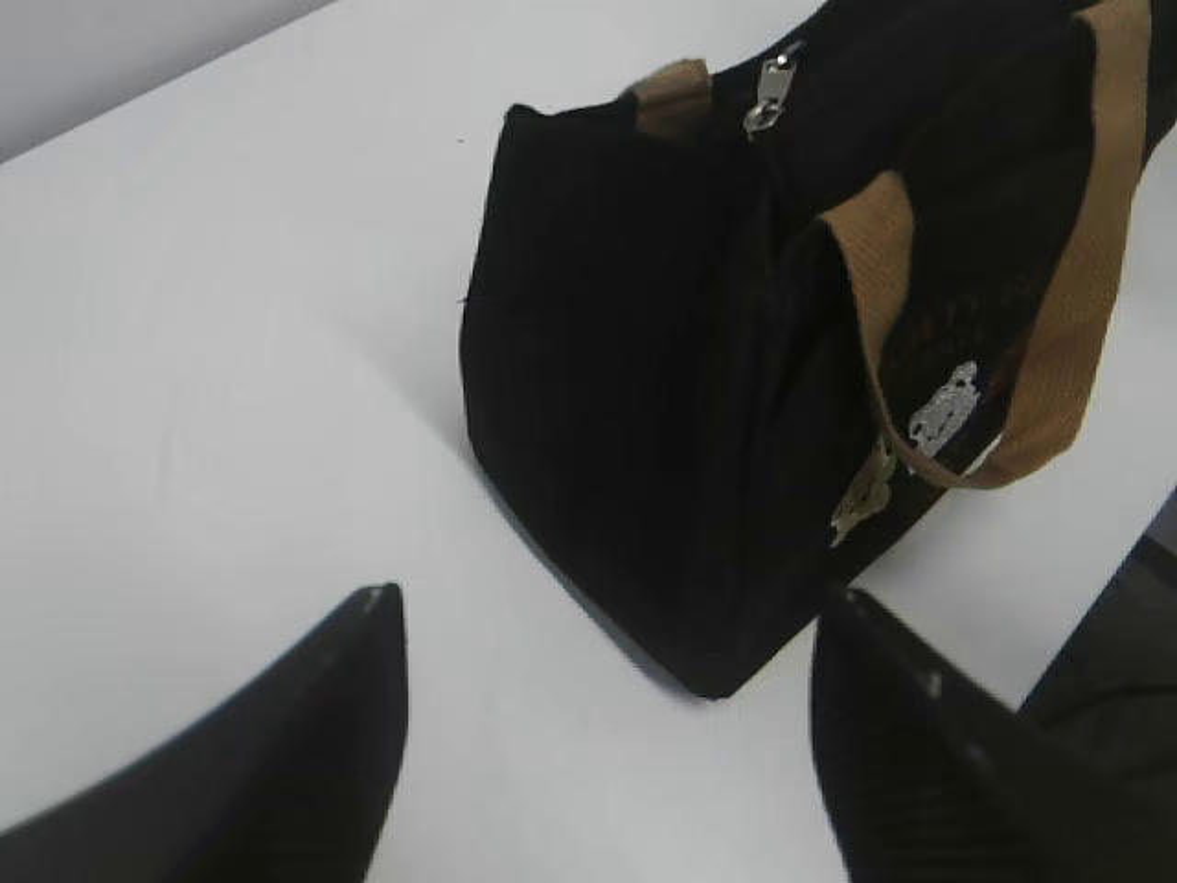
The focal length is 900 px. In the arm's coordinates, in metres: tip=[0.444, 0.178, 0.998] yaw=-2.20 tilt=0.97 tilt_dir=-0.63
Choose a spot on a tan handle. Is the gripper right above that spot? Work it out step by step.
Tan handle: at (1076, 276)
Where the gripper would land: (604, 875)
Offset right in the image ≈ 0.128 m
Offset up in the image ≈ 0.132 m
Image right, in the arm's axes = (cos(yaw), sin(yaw)) = (cos(-2.20), sin(-2.20)) = (-0.589, -0.808)
Image up, in the arm's axes = (-sin(yaw), cos(yaw)) = (0.808, -0.589)
Move = offset right * image right + offset up * image up = 0.128 * (-0.589, -0.808) + 0.132 * (0.808, -0.589) = (0.031, -0.181) m
New position = tip + move = (0.444, 0.178) + (0.031, -0.181) = (0.475, -0.003) m
Distance to move = sqrt(0.031^2 + (-0.181)^2) = 0.184 m
Lined up (within 0.02 m)? 0.184 >= 0.02, so no
